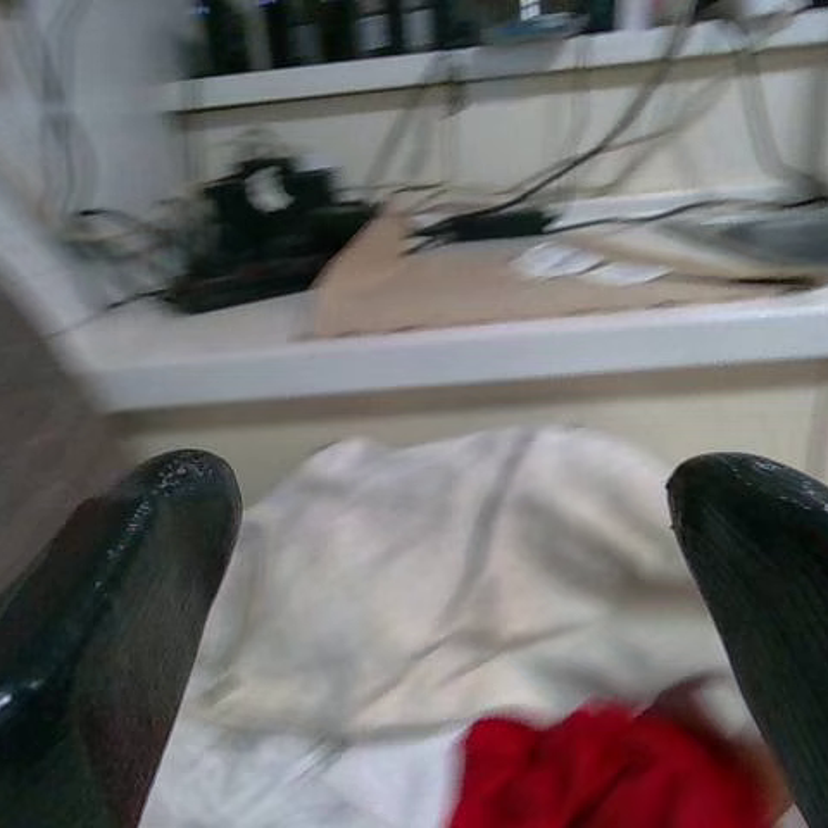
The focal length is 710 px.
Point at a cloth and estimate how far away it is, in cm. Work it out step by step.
Pixel: (613, 766)
Edges: (464, 765), (740, 765)
Size in the image = 740 − 464 = 276 px
Physical size ≈ 13.2 cm
Distance = focal length × physical size ÷ size in the image = 710 × 13.2 ÷ 276 = 34.0 cm
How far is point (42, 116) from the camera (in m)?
0.619
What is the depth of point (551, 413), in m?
0.535
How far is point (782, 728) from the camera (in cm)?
7.4
